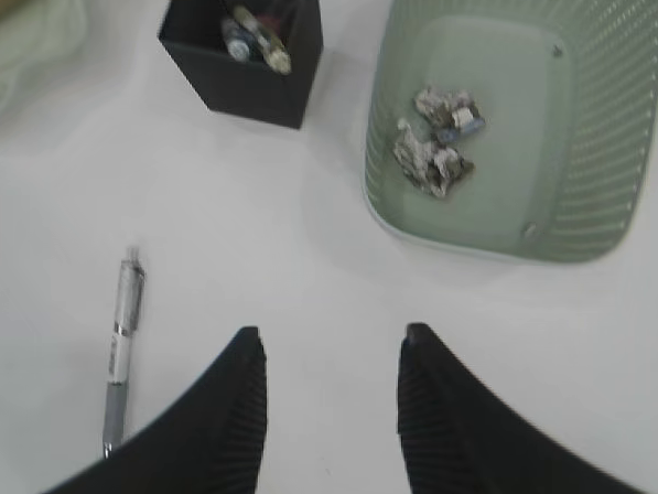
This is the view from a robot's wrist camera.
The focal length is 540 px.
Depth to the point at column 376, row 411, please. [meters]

0.372 m

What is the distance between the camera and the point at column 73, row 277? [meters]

0.393 m

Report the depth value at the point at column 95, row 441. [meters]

0.378 m

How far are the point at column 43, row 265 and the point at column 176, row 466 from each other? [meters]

0.375 m

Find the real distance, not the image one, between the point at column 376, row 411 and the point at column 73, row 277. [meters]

0.234 m

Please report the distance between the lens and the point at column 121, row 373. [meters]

0.374 m

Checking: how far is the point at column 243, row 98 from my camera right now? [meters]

0.355 m

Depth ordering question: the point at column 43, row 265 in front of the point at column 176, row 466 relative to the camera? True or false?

false

